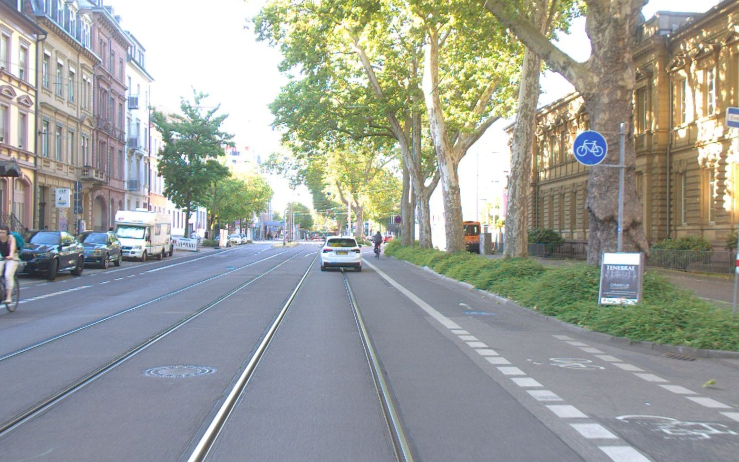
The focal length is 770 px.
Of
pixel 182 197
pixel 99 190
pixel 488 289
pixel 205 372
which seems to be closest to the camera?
pixel 205 372

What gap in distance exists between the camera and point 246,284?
76.7 feet

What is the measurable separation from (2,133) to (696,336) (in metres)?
36.8

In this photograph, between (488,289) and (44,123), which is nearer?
(488,289)

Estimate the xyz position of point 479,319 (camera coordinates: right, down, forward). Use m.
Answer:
(2.05, 1.58, 14.45)

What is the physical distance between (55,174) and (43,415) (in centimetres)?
4254

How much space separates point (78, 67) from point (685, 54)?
3669cm

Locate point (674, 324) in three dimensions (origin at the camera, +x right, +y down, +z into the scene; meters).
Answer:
(4.48, 1.31, 11.38)

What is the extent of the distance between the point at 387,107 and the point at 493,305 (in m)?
25.0

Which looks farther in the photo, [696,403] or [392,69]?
[392,69]

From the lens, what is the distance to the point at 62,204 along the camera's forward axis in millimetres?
45875

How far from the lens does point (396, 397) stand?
7.33 m

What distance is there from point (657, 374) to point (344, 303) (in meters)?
9.07

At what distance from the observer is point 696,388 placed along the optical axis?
8.23 metres

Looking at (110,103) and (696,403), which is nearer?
(696,403)

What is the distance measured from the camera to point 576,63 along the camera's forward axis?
52.3 feet

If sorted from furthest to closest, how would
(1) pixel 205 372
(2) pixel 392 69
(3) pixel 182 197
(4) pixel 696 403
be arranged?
(3) pixel 182 197 > (2) pixel 392 69 > (1) pixel 205 372 > (4) pixel 696 403

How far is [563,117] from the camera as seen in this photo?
52931 mm

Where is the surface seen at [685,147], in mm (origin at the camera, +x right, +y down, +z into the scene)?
(14179, -3561, 34781)

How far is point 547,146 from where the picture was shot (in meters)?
56.8

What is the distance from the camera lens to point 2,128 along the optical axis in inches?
1525

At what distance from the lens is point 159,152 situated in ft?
217

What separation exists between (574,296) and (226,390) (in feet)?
29.1
